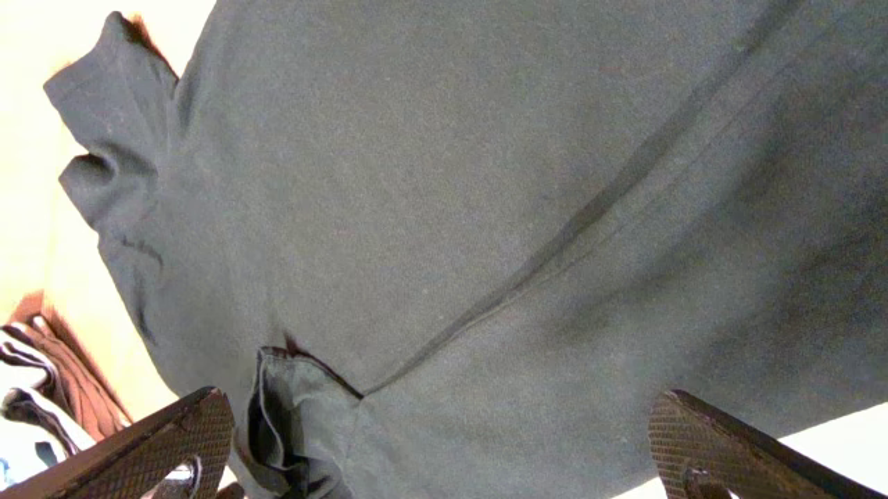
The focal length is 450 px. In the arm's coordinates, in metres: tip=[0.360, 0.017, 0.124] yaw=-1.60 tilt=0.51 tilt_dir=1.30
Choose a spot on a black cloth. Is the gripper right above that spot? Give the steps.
Black cloth: pixel (525, 201)
Spot straight below the gripper: (580, 246)
Offset right in the image ≈ -0.028 m
Offset up in the image ≈ 0.018 m
Image right, in the arm's axes = (cos(yaw), sin(yaw)) = (cos(-1.60), sin(-1.60)) = (-0.029, -1.000)
Image up, in the arm's axes = (-sin(yaw), cos(yaw)) = (1.000, -0.029)
Move = offset right * image right + offset up * image up = -0.028 * (-0.029, -1.000) + 0.018 * (1.000, -0.029) = (0.019, 0.027) m
New position = tip + move = (0.360, 0.017) + (0.019, 0.027) = (0.379, 0.044) m
Distance to move = sqrt(0.019^2 + 0.027^2) = 0.033 m
Lined up (within 0.02 m)? 0.033 >= 0.02, so no
